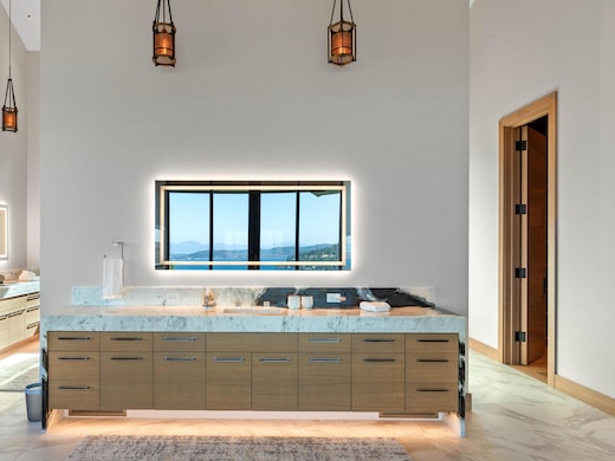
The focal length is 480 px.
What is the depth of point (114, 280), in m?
4.043
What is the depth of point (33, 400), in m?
3.758
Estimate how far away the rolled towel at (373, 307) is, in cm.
382.4
